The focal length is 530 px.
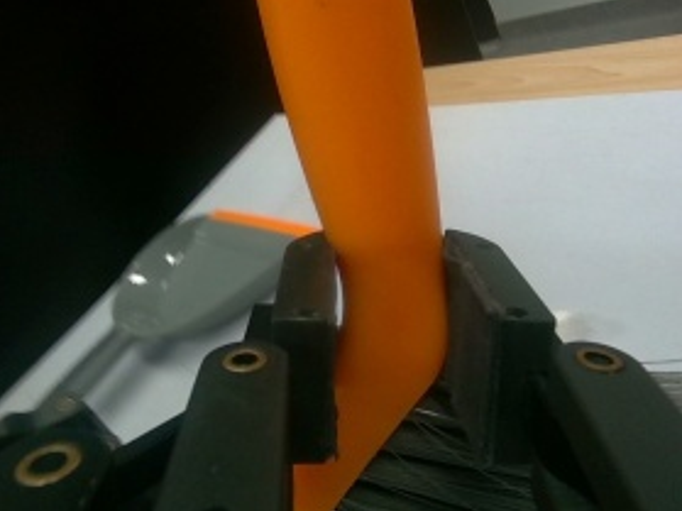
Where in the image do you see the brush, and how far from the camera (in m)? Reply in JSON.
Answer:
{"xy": [370, 199], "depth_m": 0.088}

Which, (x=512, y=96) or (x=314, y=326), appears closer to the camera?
(x=314, y=326)

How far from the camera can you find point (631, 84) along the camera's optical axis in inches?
15.06

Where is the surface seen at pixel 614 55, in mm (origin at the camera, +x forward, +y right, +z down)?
(418, 218, -160)

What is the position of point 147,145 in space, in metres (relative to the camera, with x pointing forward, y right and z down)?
(0.769, -0.281, -0.160)

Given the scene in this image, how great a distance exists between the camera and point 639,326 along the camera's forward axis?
238 mm

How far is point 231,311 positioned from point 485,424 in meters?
0.353

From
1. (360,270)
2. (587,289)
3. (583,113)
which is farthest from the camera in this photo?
(583,113)

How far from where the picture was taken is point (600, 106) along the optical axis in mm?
353

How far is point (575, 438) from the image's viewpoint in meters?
0.063

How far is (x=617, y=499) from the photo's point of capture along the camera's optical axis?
5.2 centimetres

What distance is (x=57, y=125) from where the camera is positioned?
0.680 m

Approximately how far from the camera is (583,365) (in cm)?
7.1

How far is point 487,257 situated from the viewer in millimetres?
93

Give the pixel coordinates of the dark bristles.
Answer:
(436,477)

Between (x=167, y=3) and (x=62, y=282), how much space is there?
0.445 meters

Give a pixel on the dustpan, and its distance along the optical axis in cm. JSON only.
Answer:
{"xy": [191, 277], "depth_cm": 48.0}

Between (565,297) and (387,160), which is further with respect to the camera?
(565,297)

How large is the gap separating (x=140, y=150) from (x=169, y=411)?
0.500 metres
